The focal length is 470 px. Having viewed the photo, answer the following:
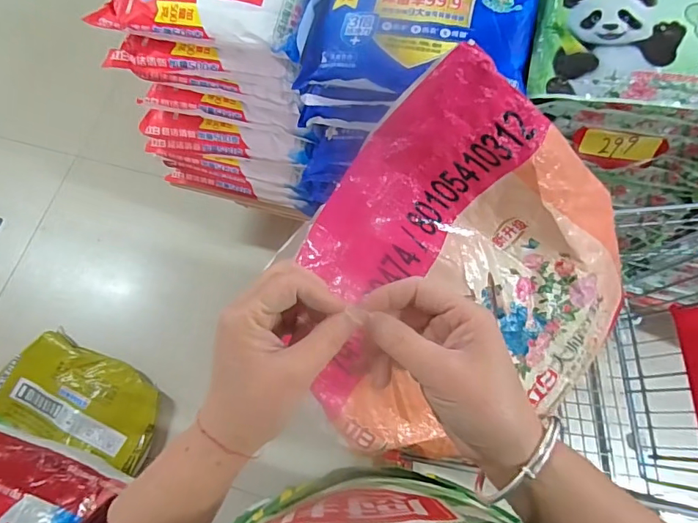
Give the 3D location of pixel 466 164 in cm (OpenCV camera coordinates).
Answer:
(12.0, -10.2, 49.4)

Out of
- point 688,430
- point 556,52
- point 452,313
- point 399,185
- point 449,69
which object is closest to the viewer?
point 452,313

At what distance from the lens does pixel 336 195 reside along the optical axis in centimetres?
49.6

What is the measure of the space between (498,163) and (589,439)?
2.143 ft

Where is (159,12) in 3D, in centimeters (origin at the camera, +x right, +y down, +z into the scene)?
(-32.3, -42.4, 74.2)

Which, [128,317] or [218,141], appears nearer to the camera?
[218,141]

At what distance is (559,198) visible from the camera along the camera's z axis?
50.2 cm

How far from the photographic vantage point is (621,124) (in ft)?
2.54

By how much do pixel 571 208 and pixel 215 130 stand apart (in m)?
0.73

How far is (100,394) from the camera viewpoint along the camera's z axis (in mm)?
1194

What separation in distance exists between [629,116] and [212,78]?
27.82 inches

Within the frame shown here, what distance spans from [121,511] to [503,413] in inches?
9.01

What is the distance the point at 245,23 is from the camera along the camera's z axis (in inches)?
28.79

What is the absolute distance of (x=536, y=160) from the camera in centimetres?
47.7

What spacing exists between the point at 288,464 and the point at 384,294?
60.5 cm

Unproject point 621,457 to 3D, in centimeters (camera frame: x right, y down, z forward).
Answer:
(47.3, 34.1, 89.8)

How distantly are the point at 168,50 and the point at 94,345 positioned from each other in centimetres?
90.1

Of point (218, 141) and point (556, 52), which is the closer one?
point (556, 52)

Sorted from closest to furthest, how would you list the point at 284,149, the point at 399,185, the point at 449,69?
the point at 449,69
the point at 399,185
the point at 284,149

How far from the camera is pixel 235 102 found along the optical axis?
35.84 inches

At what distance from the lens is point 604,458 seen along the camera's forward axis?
0.91 metres

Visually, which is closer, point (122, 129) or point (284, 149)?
point (284, 149)

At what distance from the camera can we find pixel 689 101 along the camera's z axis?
0.68 metres
